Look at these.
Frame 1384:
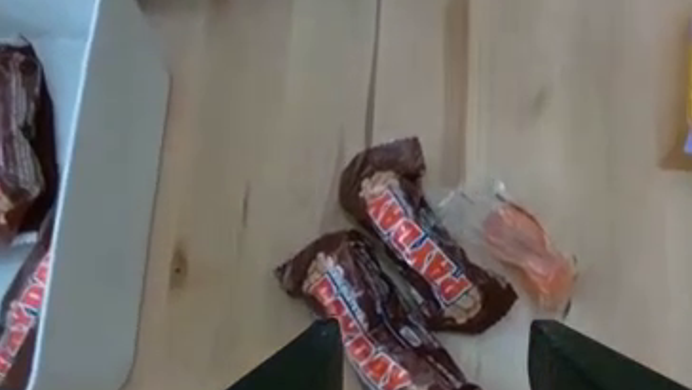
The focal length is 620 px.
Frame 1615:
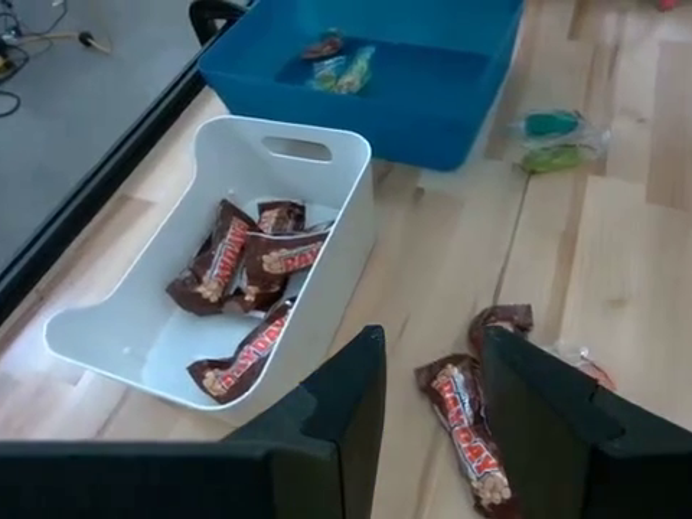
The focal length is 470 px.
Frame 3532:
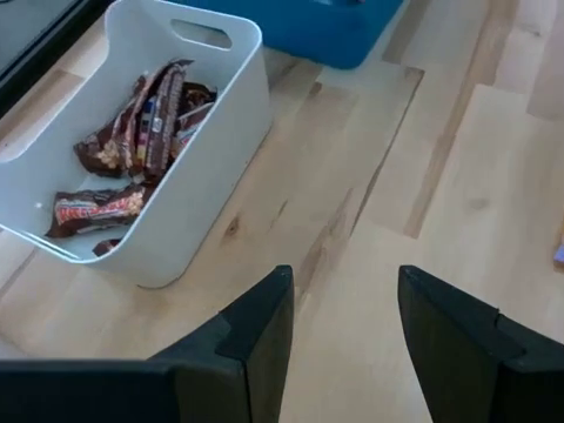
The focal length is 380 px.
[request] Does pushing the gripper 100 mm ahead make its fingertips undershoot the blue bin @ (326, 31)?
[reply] yes
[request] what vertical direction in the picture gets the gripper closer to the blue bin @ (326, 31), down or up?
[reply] up
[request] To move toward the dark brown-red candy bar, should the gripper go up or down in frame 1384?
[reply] down
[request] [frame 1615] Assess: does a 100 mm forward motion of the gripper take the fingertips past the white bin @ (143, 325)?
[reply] no
